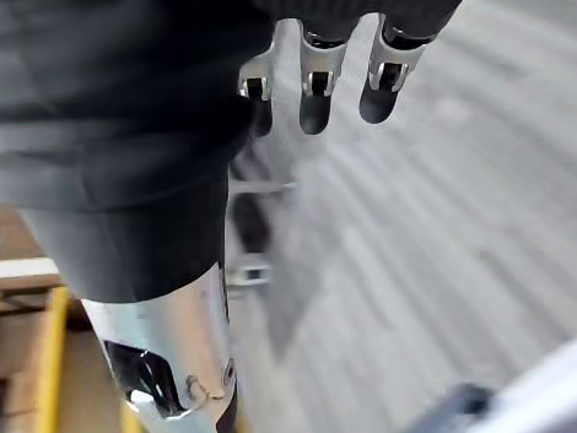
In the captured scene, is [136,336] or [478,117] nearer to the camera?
[136,336]

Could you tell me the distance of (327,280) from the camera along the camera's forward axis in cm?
102.0

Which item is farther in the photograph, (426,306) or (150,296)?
(426,306)

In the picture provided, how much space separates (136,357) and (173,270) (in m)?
0.023

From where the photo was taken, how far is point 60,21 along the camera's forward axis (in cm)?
4.2

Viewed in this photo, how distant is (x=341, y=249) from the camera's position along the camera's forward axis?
0.979 m

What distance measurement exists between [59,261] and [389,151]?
2.823 feet

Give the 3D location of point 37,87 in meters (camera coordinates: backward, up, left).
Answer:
(-0.045, 0.017, 0.032)

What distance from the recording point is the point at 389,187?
2.842 ft

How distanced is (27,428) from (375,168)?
1.301 meters

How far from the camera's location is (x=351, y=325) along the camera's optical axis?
3.145 ft

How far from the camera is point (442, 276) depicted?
0.769 m

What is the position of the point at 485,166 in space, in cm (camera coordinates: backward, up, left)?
(-69.4, 9.0, -35.0)

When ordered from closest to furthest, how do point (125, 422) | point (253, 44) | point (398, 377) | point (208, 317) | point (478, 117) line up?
1. point (253, 44)
2. point (208, 317)
3. point (478, 117)
4. point (398, 377)
5. point (125, 422)

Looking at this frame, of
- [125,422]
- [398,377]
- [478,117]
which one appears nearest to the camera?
[478,117]

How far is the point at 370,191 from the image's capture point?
0.910m

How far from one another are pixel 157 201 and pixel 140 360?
0.037 m

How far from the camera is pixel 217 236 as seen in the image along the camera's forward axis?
0.075m

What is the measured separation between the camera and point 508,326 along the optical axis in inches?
26.10

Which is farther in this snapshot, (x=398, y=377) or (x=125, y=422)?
(x=125, y=422)

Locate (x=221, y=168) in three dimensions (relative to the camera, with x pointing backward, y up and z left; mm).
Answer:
(-66, 9, 12)

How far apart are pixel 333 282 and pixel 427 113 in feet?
1.557

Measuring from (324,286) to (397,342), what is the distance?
24.2 cm
